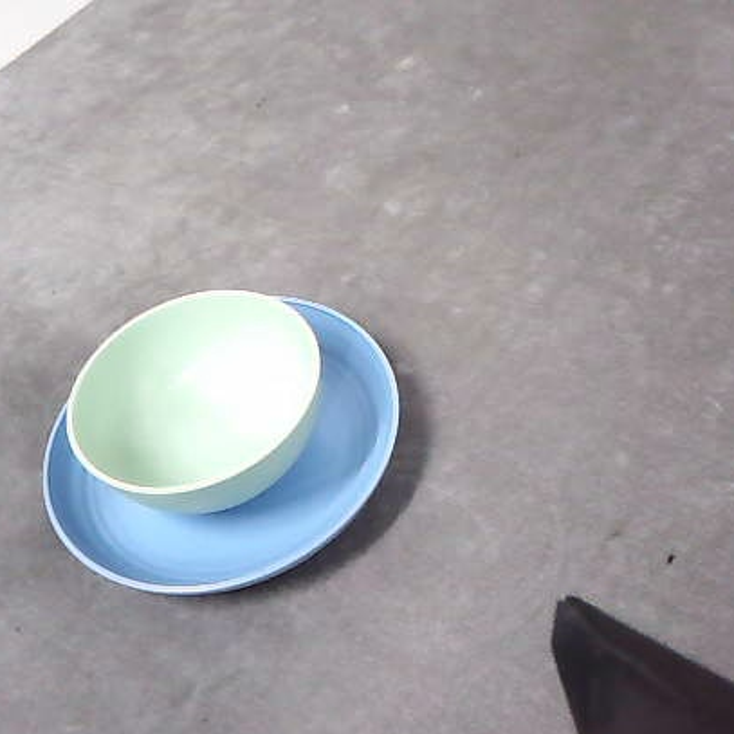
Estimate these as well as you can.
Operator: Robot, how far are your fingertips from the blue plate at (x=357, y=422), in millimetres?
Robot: 322 millimetres
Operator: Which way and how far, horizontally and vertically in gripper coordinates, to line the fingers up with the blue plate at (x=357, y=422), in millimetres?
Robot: 56 millimetres to the right and 83 millimetres down
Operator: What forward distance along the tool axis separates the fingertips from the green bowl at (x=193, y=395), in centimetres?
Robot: 34.4 centimetres
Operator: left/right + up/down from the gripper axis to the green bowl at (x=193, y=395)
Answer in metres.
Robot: 0.035 metres to the left and 0.080 metres down
